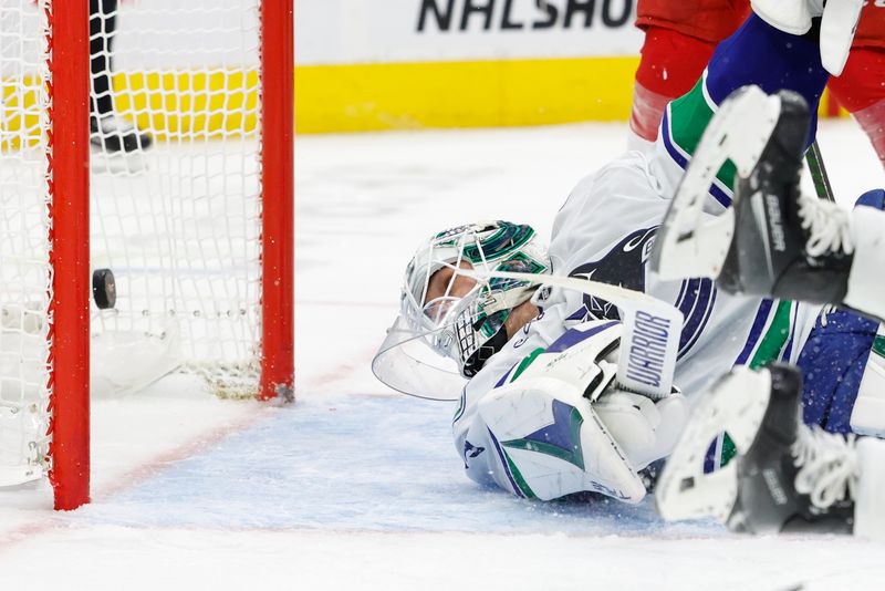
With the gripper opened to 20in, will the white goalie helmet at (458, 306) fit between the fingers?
yep
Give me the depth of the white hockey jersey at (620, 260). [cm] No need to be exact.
378cm
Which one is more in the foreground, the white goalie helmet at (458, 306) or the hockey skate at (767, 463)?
the hockey skate
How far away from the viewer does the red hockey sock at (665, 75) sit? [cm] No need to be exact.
490cm
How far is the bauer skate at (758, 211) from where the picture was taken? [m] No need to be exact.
3.02m
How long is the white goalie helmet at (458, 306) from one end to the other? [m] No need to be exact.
0.38m
